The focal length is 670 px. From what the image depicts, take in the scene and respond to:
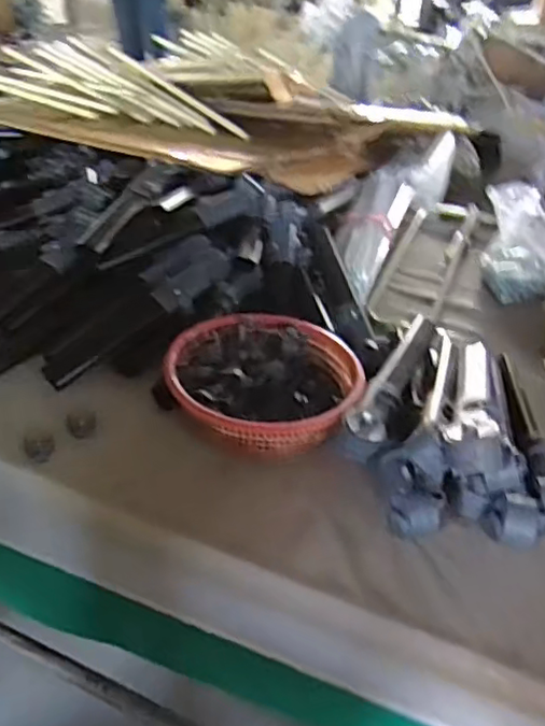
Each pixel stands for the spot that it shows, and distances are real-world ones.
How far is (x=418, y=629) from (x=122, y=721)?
77.4 centimetres

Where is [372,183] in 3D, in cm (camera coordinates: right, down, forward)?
(27.4, -49.5, 186.4)

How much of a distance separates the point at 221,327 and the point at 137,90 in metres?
1.226

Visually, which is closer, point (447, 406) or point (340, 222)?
point (447, 406)

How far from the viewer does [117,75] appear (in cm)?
212.6

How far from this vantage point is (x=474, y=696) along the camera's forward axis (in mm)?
793

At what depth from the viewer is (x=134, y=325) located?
3.903 feet

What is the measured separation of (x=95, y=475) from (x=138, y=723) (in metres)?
0.636

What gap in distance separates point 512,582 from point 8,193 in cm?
126.8

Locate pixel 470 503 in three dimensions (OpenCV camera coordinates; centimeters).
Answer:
(27.9, 20.0, 94.5)

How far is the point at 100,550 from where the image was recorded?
0.943m

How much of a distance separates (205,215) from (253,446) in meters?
0.585

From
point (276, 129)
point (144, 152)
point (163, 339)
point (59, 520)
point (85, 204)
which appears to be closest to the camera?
point (59, 520)

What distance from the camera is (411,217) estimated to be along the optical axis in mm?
1823

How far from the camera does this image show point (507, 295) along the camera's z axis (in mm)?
1500

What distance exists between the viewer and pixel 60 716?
1289mm

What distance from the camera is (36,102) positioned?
6.871 ft

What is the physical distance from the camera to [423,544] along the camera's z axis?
916mm

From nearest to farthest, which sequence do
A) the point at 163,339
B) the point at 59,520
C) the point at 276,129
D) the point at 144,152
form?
the point at 59,520
the point at 163,339
the point at 144,152
the point at 276,129

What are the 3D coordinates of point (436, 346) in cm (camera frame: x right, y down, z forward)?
(30.8, -3.0, 126.3)

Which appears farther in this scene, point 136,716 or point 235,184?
point 235,184

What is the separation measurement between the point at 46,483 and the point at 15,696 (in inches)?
33.05

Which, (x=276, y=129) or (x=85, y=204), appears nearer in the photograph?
(x=85, y=204)
